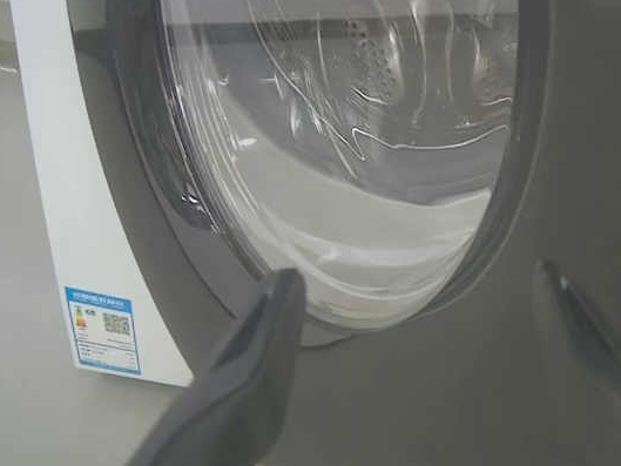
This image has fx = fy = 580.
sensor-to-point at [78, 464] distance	63 centimeters
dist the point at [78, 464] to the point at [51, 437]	5 centimeters
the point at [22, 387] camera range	71 centimeters
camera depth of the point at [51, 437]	65 centimeters
